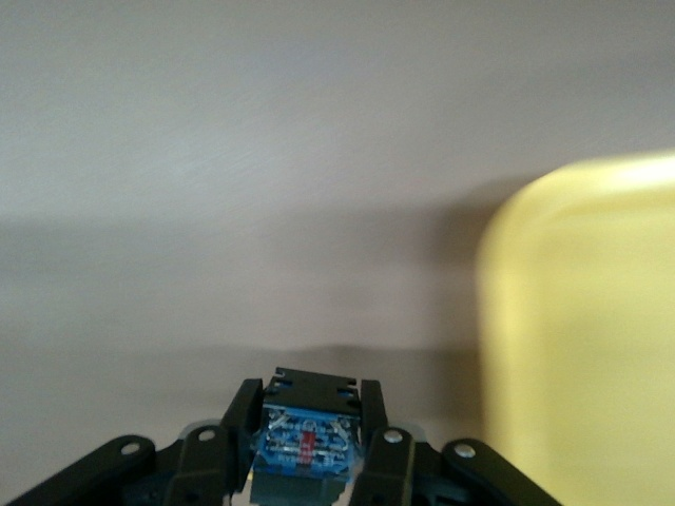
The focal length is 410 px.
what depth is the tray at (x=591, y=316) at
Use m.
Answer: Close to 0.187 metres.
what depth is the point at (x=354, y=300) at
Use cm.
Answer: Looks like 19.6 centimetres.
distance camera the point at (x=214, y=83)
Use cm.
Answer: 18.8 centimetres.
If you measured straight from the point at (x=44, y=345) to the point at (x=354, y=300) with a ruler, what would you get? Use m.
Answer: Somewhere around 0.166 metres.
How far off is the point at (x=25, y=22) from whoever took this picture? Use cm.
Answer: Estimated at 19.1 centimetres.
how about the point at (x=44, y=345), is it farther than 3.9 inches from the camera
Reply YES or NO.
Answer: YES
